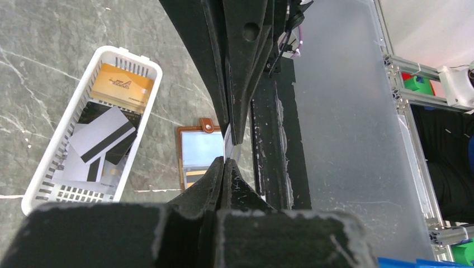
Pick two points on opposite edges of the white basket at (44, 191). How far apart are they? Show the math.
True size ≈ 11.1 cm
Edges: (59, 123), (133, 159)
Apparent size = √((133 - 59)² + (159 - 123)²) = 82 px
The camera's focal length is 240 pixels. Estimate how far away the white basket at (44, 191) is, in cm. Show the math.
Distance from the camera = focal length · true size / apparent size = 240 · 11.1 / 82 = 32.5 cm
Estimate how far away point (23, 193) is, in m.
0.33
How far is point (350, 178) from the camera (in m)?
0.58
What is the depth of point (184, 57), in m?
0.49
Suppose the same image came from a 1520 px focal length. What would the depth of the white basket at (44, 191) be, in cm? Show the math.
Distance from the camera = focal length · true size / apparent size = 1520 · 11.1 / 82 = 205.8 cm
